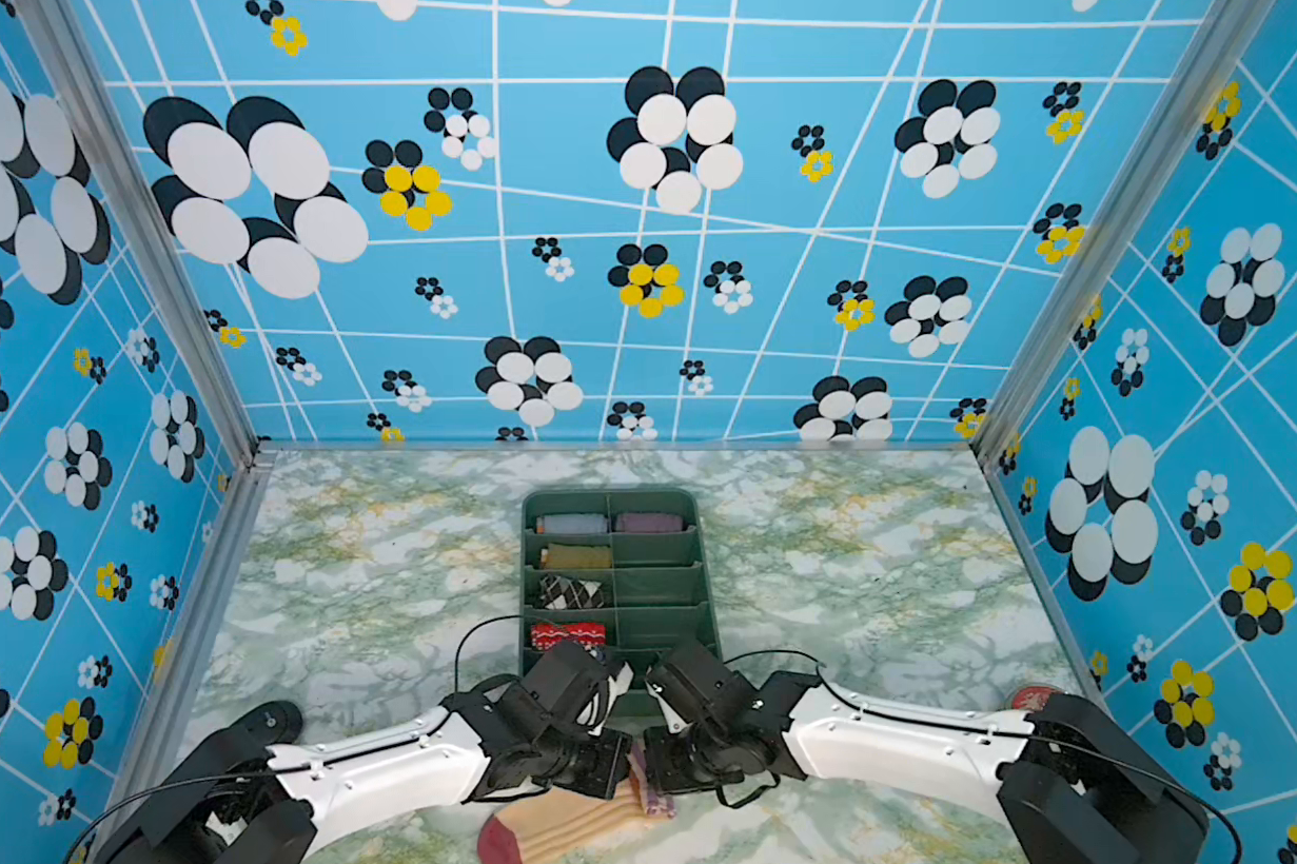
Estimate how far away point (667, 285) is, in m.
1.062
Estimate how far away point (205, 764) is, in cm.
46.4
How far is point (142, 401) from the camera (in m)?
1.018
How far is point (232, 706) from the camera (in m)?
0.952
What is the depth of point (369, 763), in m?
0.528
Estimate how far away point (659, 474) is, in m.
1.192
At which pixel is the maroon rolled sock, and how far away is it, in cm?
(629, 523), 105.4 cm
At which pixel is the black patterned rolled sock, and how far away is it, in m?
(563, 593), 0.977 m
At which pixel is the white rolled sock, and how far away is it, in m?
(564, 523), 1.053 m
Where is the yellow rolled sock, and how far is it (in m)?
(559, 556), 1.010 m
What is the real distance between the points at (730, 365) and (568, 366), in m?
0.243
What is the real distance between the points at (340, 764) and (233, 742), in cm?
7.0
